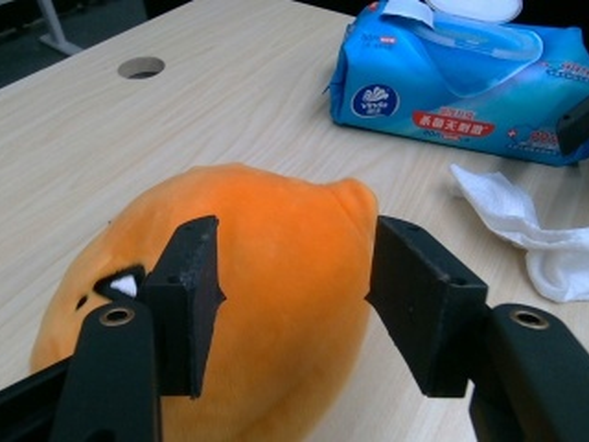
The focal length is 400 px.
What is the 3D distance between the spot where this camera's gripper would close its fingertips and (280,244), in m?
0.028

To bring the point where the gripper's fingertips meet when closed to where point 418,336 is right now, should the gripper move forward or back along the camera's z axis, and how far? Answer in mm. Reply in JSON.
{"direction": "back", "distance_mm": 29}

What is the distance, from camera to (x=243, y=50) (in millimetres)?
444

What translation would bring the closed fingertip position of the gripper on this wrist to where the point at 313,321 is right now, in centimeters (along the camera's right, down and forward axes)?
(0.7, 2.8, 3.1)

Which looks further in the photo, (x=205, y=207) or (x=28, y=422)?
(x=205, y=207)

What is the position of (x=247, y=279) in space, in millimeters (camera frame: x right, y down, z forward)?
(-14, 18, 121)

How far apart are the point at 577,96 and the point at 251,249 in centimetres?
28.3

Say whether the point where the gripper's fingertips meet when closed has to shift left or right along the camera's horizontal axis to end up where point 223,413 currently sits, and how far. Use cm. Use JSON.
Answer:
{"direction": "left", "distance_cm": 2.1}

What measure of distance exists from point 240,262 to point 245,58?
364 millimetres

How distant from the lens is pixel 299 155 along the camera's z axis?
1.073ft

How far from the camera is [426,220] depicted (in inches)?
11.30

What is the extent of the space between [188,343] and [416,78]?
0.958 feet

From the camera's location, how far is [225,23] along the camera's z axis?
0.491 meters

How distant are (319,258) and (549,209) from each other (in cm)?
23.1

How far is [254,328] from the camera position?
12.6 centimetres

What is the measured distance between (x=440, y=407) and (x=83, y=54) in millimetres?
474

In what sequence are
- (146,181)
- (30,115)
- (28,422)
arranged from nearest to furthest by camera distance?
(28,422), (146,181), (30,115)

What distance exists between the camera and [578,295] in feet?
0.817

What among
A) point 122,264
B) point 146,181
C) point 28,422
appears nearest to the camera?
point 28,422

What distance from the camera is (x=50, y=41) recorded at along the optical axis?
173.0cm

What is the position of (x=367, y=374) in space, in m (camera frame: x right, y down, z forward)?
(0.038, 0.081, 0.213)

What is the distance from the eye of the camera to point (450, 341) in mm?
78

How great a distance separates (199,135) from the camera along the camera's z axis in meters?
0.340

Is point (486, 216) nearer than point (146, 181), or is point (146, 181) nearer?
point (486, 216)

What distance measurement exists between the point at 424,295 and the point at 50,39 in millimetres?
2180

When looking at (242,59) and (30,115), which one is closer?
(30,115)

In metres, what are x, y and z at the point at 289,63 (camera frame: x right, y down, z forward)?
(-0.006, -0.168, 0.427)
